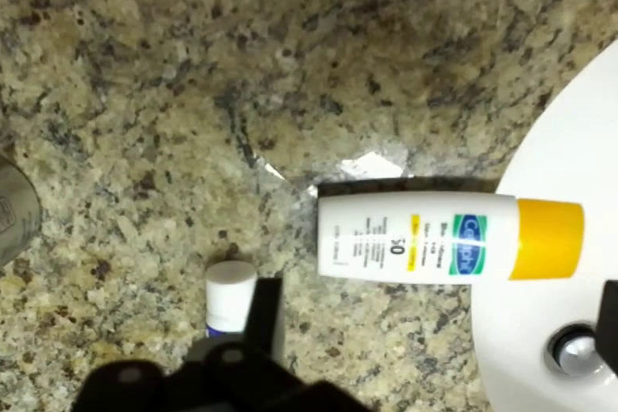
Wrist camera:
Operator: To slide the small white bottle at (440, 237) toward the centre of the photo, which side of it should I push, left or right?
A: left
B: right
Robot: B: right
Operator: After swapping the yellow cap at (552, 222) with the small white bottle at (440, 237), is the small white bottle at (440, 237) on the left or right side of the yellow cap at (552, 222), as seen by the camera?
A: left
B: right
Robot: B: right
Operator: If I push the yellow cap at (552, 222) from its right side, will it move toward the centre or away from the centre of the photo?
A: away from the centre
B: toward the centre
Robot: B: toward the centre
